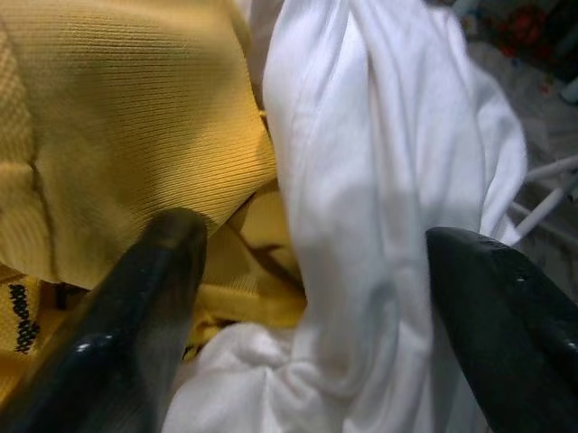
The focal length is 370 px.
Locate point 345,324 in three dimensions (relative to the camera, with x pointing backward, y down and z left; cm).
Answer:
(-8.4, 2.4, -1.2)

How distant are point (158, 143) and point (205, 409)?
0.240 ft

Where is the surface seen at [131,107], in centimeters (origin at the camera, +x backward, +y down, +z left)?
(-9.0, -2.7, 4.0)

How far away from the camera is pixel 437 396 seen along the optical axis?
9.0cm

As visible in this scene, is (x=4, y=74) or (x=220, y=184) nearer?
(x=4, y=74)

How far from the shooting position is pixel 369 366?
0.268 ft

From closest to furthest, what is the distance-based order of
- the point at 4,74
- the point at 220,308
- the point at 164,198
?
1. the point at 4,74
2. the point at 164,198
3. the point at 220,308

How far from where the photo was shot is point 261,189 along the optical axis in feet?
0.406

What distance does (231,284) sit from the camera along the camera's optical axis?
0.401 feet

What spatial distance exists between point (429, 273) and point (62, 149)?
88 mm

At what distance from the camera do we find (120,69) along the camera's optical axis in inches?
3.38

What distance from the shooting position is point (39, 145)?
7.7cm

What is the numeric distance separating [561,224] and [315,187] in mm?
1192

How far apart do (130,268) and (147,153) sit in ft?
0.131

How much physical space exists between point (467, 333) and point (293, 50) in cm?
8.3

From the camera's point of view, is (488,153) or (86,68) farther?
(488,153)

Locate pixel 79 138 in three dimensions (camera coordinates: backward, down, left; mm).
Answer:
(-83, -18, 49)

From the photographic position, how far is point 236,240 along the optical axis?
0.124 meters

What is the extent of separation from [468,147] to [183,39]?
9.2cm

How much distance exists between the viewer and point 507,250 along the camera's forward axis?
7.7 centimetres

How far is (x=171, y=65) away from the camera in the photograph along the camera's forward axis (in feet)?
0.313

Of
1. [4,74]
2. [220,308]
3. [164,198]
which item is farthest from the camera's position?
[220,308]

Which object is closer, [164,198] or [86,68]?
[86,68]
